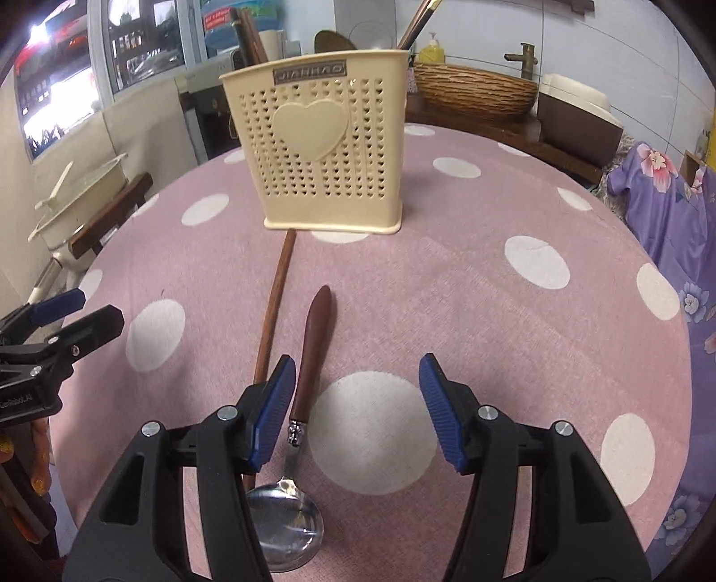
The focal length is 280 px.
### How much farther off is the spot at pixel <351, 171> than the spot at pixel <218, 433>?
[A] 0.051 meters
[B] 0.134 meters
[C] 0.217 meters
[D] 0.083 meters
B

### From the viewpoint of this shot, is the spot at pixel <378, 509> under 0.04 meters away?
[A] No
[B] Yes
A

### camera to the spot at pixel <451, 453> distance pls
[A] 0.293 meters
[B] 0.140 meters
[C] 0.067 meters
[D] 0.612 meters
C

### is the spot at pixel <298, 82> nearer to camera compared to the spot at pixel <347, 466>
[A] Yes
[B] No
B

### Depth reading at the spot at pixel <505, 421>?
[A] 0.132 meters
[B] 0.067 meters
B

